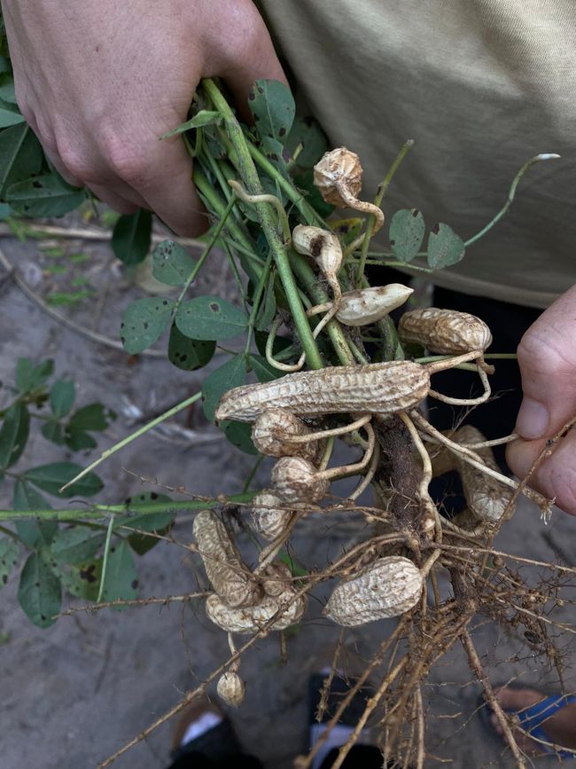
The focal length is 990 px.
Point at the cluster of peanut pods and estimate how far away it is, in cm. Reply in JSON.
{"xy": [309, 432], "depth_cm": 28.3}
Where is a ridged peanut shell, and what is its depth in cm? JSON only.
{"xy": [331, 392], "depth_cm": 26.9}
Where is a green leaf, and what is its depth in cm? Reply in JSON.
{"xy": [44, 196], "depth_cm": 39.1}
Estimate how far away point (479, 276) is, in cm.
39.1
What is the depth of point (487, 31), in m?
0.301
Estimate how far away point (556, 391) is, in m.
0.286
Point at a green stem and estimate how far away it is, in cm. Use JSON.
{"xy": [267, 224], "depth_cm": 28.5}
